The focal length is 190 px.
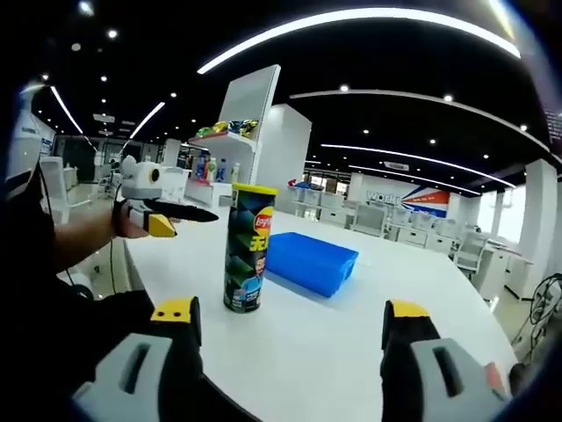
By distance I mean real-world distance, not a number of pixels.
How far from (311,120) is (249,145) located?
11.766 ft

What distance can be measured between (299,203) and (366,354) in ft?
9.395

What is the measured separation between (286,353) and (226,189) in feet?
3.990

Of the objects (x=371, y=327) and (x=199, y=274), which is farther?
(x=199, y=274)

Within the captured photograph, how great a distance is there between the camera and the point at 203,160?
1329mm

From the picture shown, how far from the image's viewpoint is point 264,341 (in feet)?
0.706

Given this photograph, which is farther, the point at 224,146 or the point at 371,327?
the point at 224,146

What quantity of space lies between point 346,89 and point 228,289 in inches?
117.88

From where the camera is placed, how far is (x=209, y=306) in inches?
10.45

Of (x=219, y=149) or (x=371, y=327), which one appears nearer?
(x=371, y=327)

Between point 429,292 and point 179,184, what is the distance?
1425mm

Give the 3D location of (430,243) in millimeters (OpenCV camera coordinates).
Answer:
(1839, 422, 1885)

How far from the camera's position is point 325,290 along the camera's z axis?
0.366 meters

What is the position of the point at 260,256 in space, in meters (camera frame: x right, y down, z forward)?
(-0.043, 0.065, 0.263)

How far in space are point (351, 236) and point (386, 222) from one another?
155.8 centimetres

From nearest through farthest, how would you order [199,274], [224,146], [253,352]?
1. [253,352]
2. [199,274]
3. [224,146]

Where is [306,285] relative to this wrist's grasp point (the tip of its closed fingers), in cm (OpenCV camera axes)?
(2.6, 11.0, 26.5)

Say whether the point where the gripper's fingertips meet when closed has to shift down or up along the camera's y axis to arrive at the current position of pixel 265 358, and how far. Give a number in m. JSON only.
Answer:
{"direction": "down", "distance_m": 0.135}

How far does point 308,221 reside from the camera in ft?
4.199

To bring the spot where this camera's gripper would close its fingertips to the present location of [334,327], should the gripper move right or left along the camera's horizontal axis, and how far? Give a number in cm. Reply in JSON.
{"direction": "right", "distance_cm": 6.4}

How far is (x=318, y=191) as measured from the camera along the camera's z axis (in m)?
2.909

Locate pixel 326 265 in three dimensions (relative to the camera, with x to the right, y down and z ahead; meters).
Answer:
(0.074, 0.111, 0.363)

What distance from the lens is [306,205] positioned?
2972mm

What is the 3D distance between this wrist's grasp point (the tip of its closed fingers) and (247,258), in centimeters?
14.6

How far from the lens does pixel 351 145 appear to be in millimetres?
4881

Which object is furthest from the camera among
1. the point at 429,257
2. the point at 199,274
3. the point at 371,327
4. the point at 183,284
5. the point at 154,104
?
the point at 154,104

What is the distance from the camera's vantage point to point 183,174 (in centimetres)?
110.2
